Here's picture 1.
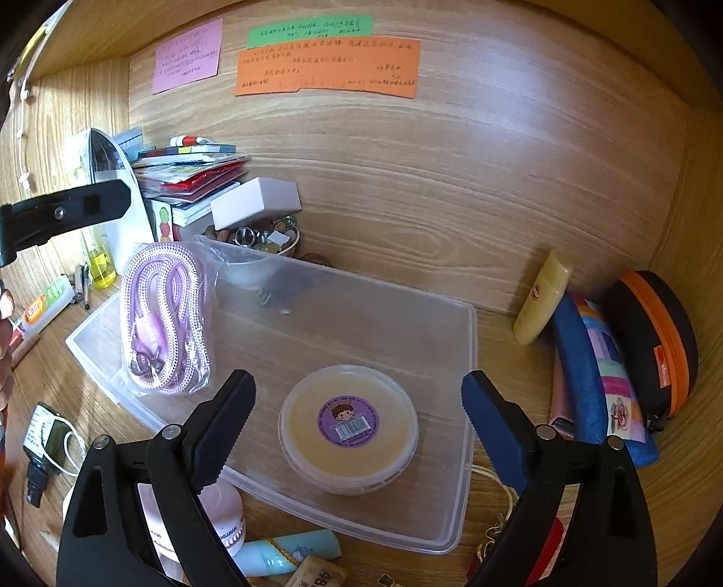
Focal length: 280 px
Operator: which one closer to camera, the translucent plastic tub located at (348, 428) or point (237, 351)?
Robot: the translucent plastic tub located at (348, 428)
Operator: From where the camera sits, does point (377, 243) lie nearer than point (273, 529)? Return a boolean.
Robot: false
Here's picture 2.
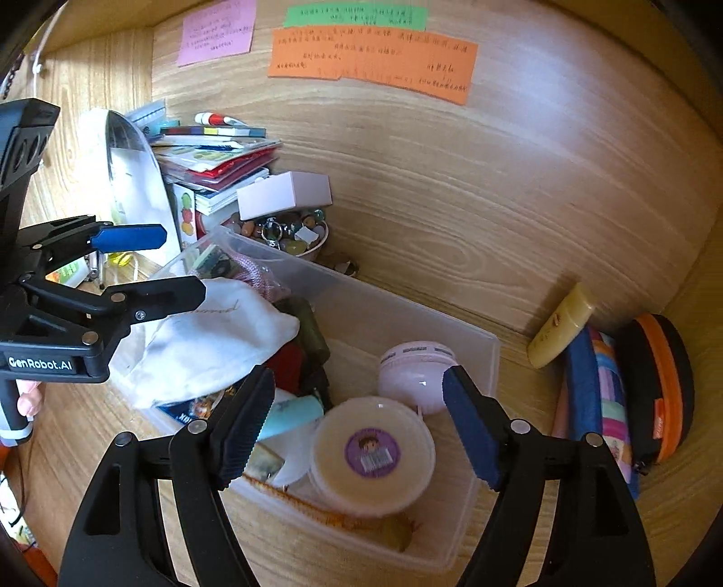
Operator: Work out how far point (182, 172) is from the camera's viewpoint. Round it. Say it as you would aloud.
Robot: eight inches
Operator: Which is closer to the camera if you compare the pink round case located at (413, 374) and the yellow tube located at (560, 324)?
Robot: the pink round case
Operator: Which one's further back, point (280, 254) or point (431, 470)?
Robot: point (280, 254)
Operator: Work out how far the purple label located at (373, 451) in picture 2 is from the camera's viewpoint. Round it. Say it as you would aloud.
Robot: five inches
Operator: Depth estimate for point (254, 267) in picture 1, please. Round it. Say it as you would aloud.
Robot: nine inches
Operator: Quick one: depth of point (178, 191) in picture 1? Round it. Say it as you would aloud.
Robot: nine inches
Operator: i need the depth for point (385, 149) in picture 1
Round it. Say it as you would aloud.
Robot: ten inches
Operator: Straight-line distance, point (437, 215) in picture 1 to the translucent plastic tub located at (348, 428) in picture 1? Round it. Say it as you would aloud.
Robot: nine inches
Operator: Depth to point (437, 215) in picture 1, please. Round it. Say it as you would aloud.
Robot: eleven inches
